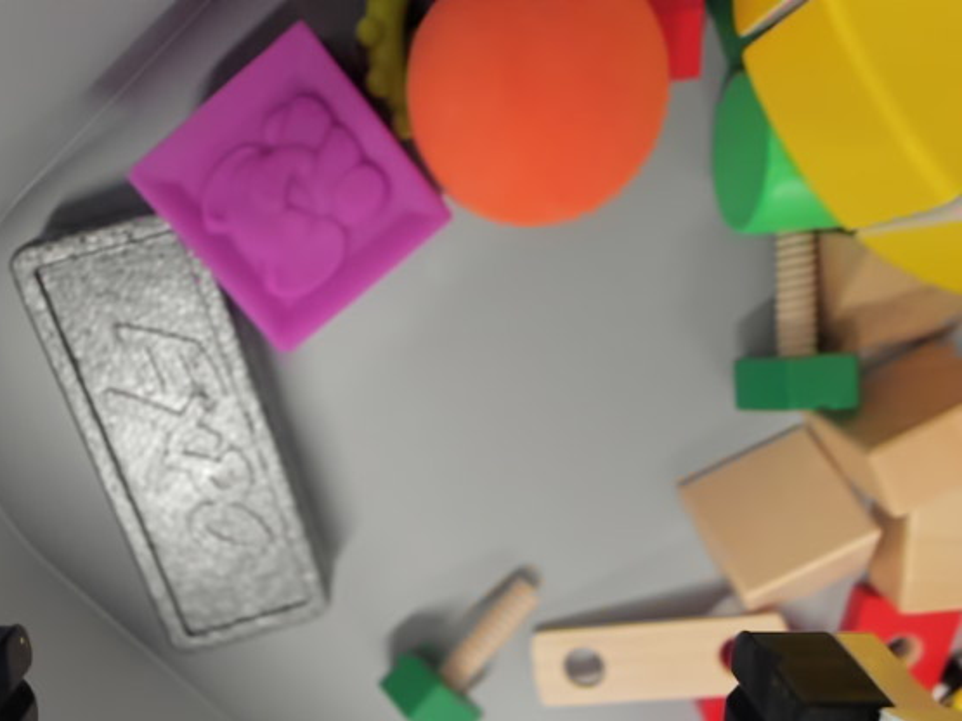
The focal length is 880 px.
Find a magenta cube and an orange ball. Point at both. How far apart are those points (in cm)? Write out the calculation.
Magenta cube: at (290, 189), depth: about 19.5 cm
Orange ball: at (536, 96), depth: about 17.7 cm
Offset across the image: about 5.4 cm
Depth offset = 19.5 - 17.7 = 1.8 cm
Distance = sqrt(offset across the image^2 + depth offset^2) = sqrt(5.4^2 + 1.8^2) = 5.7 cm
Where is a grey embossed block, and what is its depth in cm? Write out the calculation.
Pixel: (132, 319)
Edges: (93, 230), (264, 630)
Size in the image = sqrt((264 - 93)^2 + (630 - 230)^2) = 435 px
Physical size: about 12.1 cm
Distance from the camera = focal length * physical size / size in the image = 880 * 12.1 / 435 = 24.5 cm
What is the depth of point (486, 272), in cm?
25.6
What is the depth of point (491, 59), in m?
0.176
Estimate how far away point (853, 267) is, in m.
0.237
